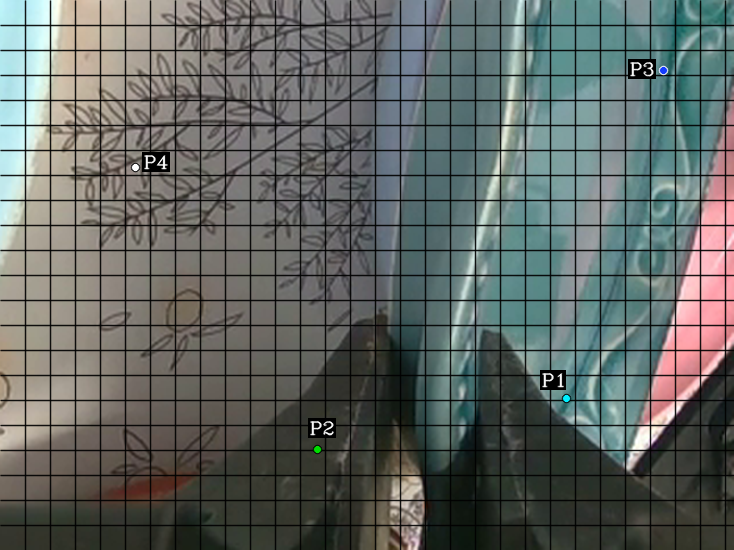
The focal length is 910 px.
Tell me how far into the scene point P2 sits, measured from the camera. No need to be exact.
9 centimetres
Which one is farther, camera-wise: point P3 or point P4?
Point P3
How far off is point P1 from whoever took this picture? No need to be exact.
24 centimetres
